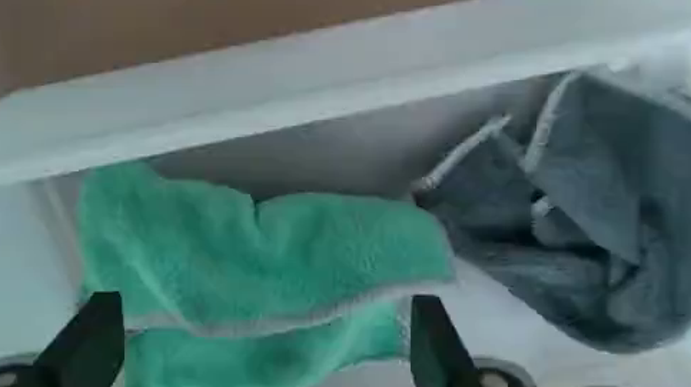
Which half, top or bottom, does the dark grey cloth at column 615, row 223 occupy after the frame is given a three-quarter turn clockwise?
top
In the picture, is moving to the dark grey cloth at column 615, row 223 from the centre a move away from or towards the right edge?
towards
